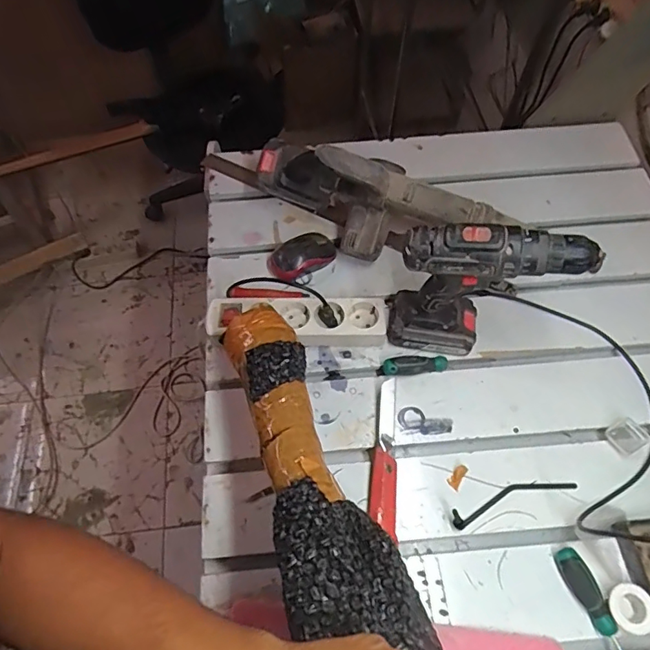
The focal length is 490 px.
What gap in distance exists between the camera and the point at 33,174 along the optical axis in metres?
1.788

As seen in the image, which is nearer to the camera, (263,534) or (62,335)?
(263,534)

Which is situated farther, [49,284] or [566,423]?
[49,284]

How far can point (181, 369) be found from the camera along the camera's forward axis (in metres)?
1.491

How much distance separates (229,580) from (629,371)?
1.792 feet

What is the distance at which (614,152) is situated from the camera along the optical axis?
0.795 meters

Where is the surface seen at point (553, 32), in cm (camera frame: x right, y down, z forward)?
(53.3, -68.3, 114.3)

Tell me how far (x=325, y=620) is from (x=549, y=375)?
1.397ft

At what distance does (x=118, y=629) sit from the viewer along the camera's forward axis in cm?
30.0

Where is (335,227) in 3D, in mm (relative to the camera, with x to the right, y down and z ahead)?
(15, -148, 744)

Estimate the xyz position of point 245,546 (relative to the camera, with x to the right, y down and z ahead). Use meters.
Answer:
(-0.088, 0.244, 0.550)

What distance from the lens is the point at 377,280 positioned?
70.1 centimetres

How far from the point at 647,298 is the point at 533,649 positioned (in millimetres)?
462

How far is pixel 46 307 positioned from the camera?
1.549m

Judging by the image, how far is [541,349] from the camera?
65.2cm

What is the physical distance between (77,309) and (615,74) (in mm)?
1531

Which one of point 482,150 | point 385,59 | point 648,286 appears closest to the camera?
point 648,286

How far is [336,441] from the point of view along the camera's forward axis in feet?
1.974

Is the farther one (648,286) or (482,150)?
(482,150)

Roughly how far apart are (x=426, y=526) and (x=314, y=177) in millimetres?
455

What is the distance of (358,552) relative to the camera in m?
0.424

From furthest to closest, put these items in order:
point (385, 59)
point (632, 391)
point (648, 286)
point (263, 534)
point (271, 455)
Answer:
point (385, 59), point (648, 286), point (632, 391), point (263, 534), point (271, 455)

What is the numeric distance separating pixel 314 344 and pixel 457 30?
1.366m
